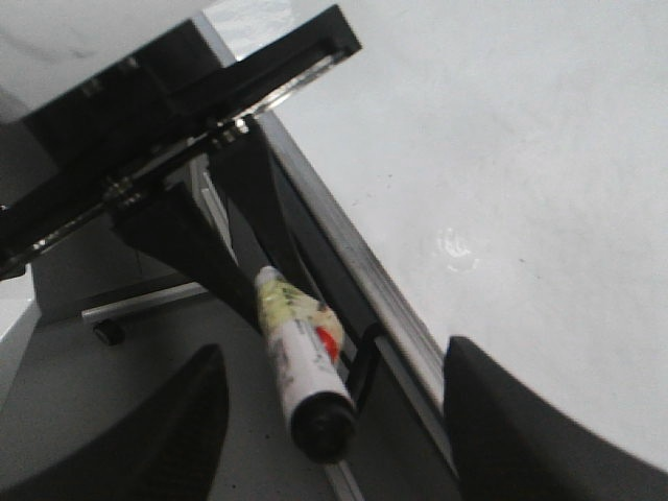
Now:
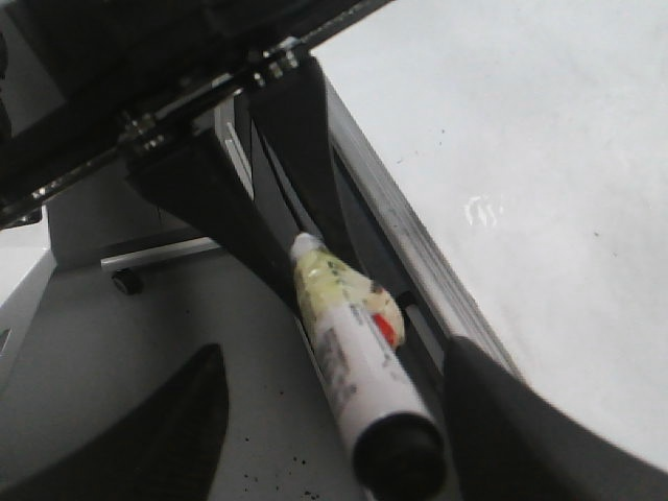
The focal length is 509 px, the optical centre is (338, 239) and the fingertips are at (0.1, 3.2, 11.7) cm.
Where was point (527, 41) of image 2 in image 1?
[454, 96]
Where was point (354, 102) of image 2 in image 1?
[313, 153]
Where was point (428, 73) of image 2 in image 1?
[374, 126]
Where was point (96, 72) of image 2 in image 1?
[80, 151]
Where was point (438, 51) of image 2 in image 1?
[382, 107]
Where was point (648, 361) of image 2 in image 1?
[571, 369]
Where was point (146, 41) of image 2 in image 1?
[120, 126]
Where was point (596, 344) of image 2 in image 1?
[527, 357]
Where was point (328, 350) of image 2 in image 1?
[277, 355]
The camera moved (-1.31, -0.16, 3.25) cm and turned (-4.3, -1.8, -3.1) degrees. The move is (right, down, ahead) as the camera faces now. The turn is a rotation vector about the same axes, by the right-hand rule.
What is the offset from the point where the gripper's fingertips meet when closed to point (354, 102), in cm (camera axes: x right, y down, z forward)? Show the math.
In image 1: (313, 153)
Lens distortion: small
Corrected for the turn = (313, 153) rotated by (4.3, 1.8, 3.1) degrees = (335, 112)
Disparity in x = 335 - 354 = -19 px
Pixels from centre = 335 - 338 = -3 px
Depth = (focal length * move right - pixels from centre * move ahead) / disparity = (509 * (-1.31) - (-3) * 3.25) / (-19) = (-666.79 - (-9.75)) / (-19) = -657.04 / (-19) = 34.6 cm
Right of the camera = (x - centre x) * depth / focal length = (354 - 338) * 34.6 / 509 = 1.1 cm
Down from the camera = (y - centre y) * depth / focal length = (102 - 239) * 34.6 / 509 = -9.3 cm
From the fingertips = (right, down, depth) - fingertips = (1.1, -9.3, 34.6) - (0.1, 3.2, 11.7) = (1.0, -12.5, 22.9) cm
Between the fingers? no
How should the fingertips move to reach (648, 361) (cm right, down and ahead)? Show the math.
In image 1: (571, 369)
Lens distortion: small
Corrected for the turn = (571, 369) rotated by (4.3, 1.8, 3.1) degrees = (580, 343)
Disparity in x = 580 - 648 = -68 px
Pixels from centre = 580 - 338 = 242 px
Depth = (focal length * move right - pixels from centre * move ahead) / disparity = (509 * (-1.31) - 242 * 3.25) / (-68) = (-666.79 - 786.5) / (-68) = -1453.29 / (-68) = 21.4 cm
Right of the camera: about 12.9 cm
Down from the camera: about 5.0 cm
From the fingertips = (right, down, depth) - fingertips = (12.9, 5.0, 21.4) - (0.1, 3.2, 11.7) = (12.8, 1.8, 9.7) cm
Between the fingers? no
